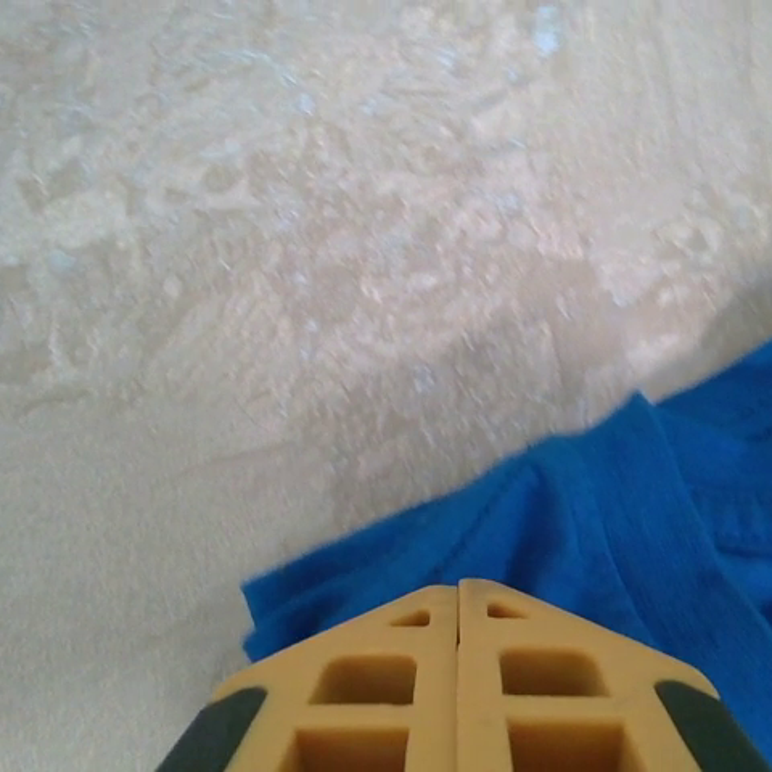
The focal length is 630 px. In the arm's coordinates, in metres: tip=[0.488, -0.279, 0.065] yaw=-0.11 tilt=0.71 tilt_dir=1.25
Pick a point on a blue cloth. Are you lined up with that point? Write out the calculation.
Blue cloth: pixel (766, 523)
Where the gripper would land if lowered vertically: (421, 586)
Offset right in the picture ≈ 0.057 m
Offset up in the picture ≈ 0.013 m
Picture right, in the arm's axes = (cos(yaw), sin(yaw)) = (cos(-0.11), sin(-0.11)) = (0.994, -0.110)
Picture up, in the arm's axes = (-sin(yaw), cos(yaw)) = (0.110, 0.994)
Move = offset right · picture right + offset up · picture up = 0.057 · (0.994, -0.110) + 0.013 · (0.110, 0.994) = (0.058, 0.007) m
Target = tip + move = (0.488, -0.279) + (0.058, 0.007) = (0.546, -0.272) m
Distance to move = √(0.058² + 0.007²) = 0.058 m
Lined up (within 0.02 m)? 0.058 ≥ 0.02, so no
